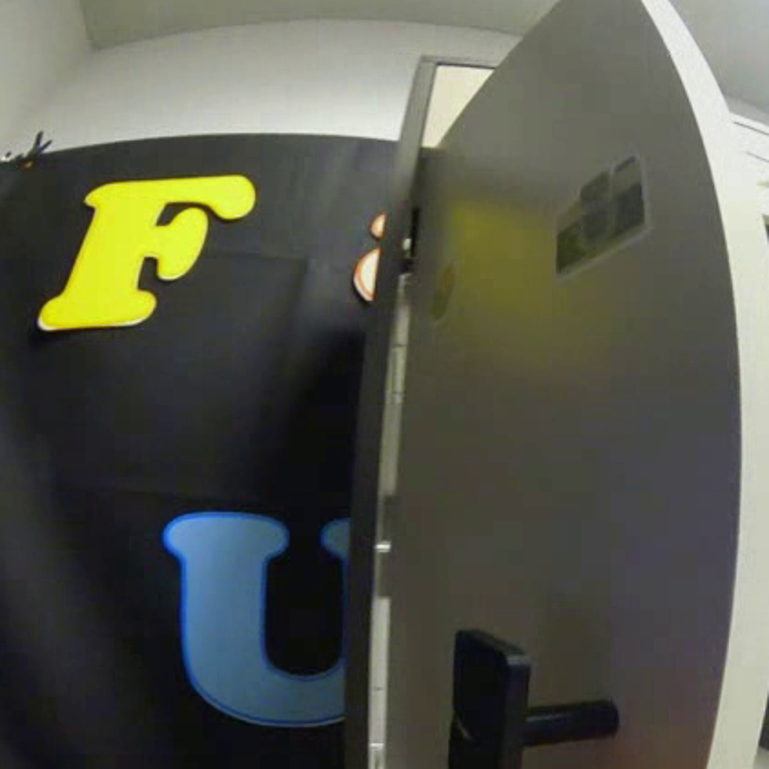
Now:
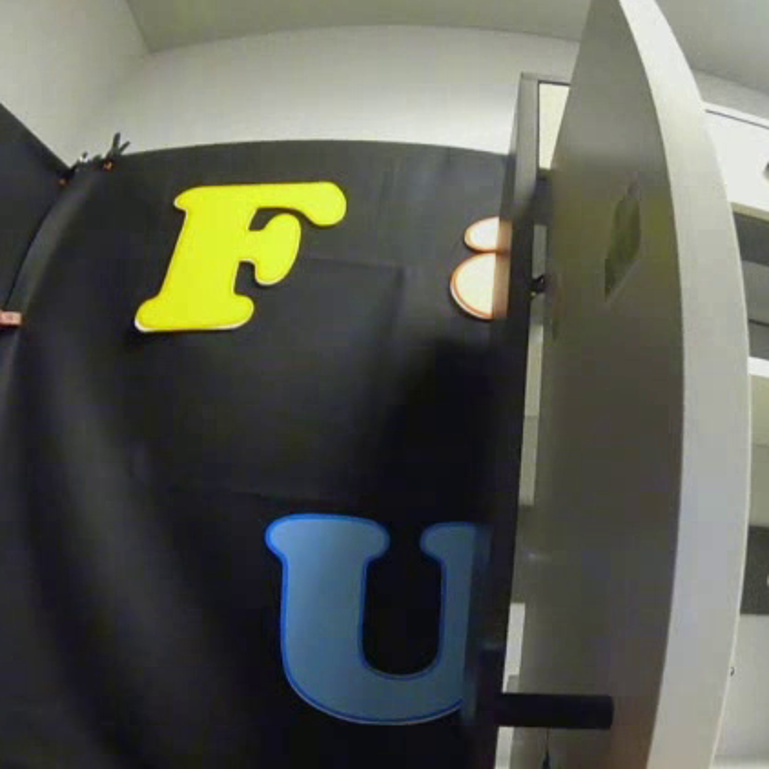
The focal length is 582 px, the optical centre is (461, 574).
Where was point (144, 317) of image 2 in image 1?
[48, 316]
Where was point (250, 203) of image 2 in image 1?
[159, 198]
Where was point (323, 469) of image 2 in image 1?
[222, 465]
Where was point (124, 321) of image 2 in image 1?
[29, 320]
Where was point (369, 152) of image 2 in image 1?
[280, 144]
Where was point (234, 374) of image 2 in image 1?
[133, 371]
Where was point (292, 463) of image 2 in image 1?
[191, 461]
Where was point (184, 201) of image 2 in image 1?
[95, 198]
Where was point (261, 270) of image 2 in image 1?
[164, 265]
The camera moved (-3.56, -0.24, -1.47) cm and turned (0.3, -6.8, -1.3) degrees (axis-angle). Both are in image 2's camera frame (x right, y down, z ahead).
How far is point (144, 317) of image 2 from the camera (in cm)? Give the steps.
Match in image 1: (48, 316)
Lens distortion: too large to triangulate
Depth: about 61.5 cm
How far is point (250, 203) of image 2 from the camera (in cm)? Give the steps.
Match in image 1: (159, 198)
Lens distortion: too large to triangulate
Depth: about 63.7 cm
